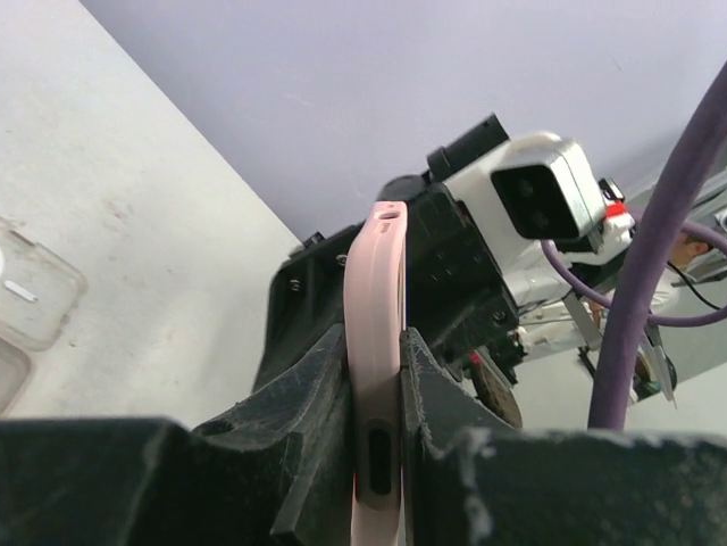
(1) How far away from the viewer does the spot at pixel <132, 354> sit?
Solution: 15.6 inches.
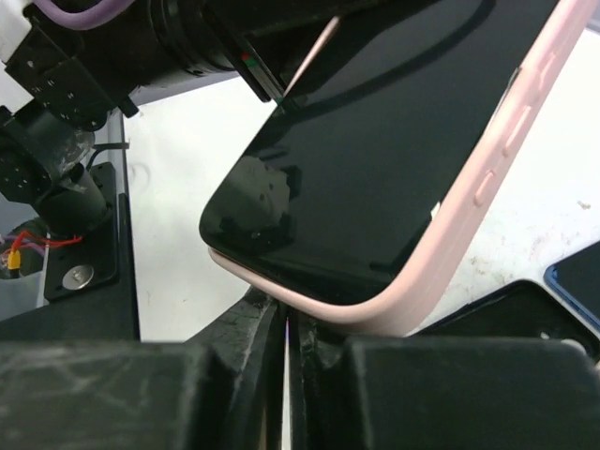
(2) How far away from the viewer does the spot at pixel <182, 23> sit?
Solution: 7.8 inches.
